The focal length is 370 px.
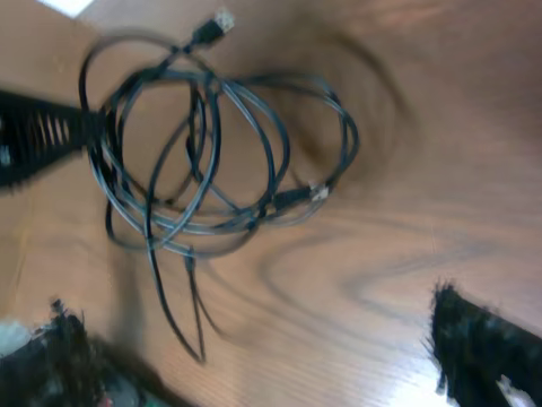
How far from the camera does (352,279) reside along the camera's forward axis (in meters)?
0.299

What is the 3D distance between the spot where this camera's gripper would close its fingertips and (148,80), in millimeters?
195

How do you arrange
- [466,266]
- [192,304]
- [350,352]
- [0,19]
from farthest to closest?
[0,19]
[192,304]
[350,352]
[466,266]

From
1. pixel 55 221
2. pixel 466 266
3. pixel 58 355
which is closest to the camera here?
pixel 58 355

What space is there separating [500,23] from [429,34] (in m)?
0.047

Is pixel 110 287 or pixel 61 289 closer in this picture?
pixel 110 287

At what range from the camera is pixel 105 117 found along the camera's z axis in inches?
9.21

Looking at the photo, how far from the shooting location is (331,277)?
0.311m

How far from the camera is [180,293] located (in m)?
0.443

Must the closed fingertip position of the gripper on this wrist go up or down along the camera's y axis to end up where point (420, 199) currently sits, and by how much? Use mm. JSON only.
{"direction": "up", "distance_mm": 37}

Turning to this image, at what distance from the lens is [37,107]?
21.5 cm

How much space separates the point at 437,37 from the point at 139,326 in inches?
18.55

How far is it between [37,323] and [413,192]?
0.806 meters

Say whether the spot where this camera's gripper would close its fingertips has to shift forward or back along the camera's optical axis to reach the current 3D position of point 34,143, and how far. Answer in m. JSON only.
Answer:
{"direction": "forward", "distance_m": 0.121}

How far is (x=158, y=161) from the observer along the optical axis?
0.519 meters

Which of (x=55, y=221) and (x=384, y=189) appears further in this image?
(x=55, y=221)

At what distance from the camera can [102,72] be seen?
0.731 metres

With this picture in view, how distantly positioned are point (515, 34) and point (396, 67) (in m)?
0.079

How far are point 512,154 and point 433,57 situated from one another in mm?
96

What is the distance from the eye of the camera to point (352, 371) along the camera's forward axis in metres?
0.286

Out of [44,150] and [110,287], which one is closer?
[44,150]

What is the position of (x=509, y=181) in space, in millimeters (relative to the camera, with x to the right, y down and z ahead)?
(151, -14, 241)

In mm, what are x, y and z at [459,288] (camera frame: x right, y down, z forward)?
(123, 56, 249)

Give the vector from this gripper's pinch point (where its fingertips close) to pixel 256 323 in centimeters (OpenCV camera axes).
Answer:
(-0.8, 8.2, 26.1)

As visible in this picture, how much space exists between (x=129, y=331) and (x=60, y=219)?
38.1cm

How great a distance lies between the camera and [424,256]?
0.266 metres

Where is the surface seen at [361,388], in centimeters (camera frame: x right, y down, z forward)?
(6.8, 13.9, 28.0)
